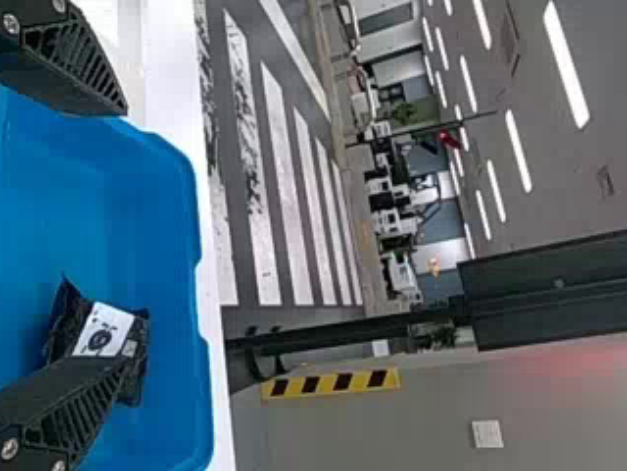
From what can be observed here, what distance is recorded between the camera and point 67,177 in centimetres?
38.8

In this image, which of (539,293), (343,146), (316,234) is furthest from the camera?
(343,146)

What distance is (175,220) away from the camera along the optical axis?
45.9 centimetres

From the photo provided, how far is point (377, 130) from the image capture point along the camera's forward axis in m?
8.164

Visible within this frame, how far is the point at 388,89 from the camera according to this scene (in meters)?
8.803

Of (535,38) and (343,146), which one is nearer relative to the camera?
(535,38)

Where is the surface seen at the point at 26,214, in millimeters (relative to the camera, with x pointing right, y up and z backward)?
(-240, 17, -337)

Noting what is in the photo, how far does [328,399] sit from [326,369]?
19.9 centimetres

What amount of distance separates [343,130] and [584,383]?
6146mm

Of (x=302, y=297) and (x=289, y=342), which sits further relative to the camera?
(x=302, y=297)

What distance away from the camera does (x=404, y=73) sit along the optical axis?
344.44 inches

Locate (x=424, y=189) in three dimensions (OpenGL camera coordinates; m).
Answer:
(2.414, 1.015, -9.544)

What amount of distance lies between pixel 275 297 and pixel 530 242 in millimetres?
5141

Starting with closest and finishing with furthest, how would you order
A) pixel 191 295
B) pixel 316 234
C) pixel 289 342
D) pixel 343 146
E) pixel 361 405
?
pixel 191 295 → pixel 289 342 → pixel 361 405 → pixel 316 234 → pixel 343 146

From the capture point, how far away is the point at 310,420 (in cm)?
240.4

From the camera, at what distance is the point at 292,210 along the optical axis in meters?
3.915

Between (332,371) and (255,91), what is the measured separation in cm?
233.2

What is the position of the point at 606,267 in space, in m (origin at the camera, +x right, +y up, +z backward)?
(1.000, -0.111, -1.522)

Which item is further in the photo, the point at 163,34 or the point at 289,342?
the point at 289,342

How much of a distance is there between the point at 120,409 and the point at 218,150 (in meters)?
2.345

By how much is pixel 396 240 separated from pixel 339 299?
4.948 m

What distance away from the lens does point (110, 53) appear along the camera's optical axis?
495mm

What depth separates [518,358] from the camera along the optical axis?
7.136 ft
